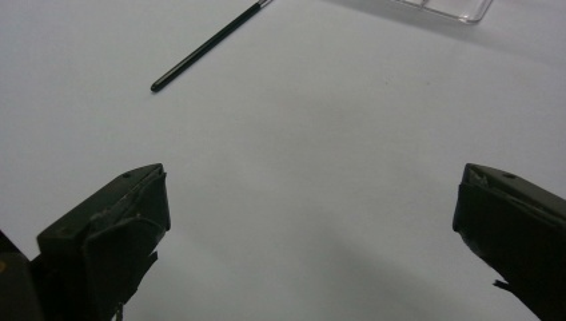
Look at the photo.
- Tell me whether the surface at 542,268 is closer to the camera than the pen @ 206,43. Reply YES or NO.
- YES
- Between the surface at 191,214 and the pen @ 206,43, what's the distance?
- about 13.6 centimetres
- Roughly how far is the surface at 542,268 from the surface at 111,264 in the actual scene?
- about 9.4 centimetres
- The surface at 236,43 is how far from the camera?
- about 22.4 centimetres
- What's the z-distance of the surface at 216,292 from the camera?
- about 13.8 centimetres
